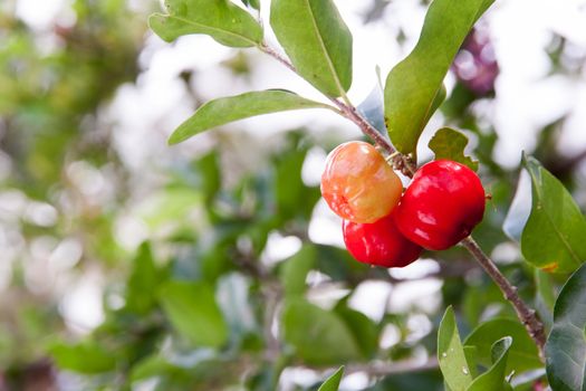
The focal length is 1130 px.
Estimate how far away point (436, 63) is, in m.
0.250
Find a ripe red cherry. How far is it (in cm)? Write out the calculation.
Pixel: (441, 204)
Opposite edges: (410, 239), (471, 170)
Size in the image = sqrt((471 - 410)^2 + (239 - 170)^2) = 92 px
Physical size ≈ 2.0 cm
Depth = focal length * physical size / size in the image = 1130 * 2.0 / 92 = 24.6 cm
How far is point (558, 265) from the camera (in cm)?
27.2
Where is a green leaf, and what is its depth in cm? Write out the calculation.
Pixel: (240, 111)
Opposite edges: (169, 139), (330, 106)
Size in the image = sqrt((330 - 169)^2 + (139 - 106)^2) = 164 px
Physical size ≈ 3.9 cm
Depth = focal length * physical size / size in the image = 1130 * 3.9 / 164 = 26.9 cm
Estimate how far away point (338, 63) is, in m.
0.262
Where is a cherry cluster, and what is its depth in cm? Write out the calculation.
Pixel: (399, 210)
Opposite edges: (322, 192), (481, 218)
Size in the image = sqrt((481 - 322)^2 + (218 - 192)^2) = 161 px
Physical size ≈ 3.5 cm
Depth = focal length * physical size / size in the image = 1130 * 3.5 / 161 = 24.6 cm
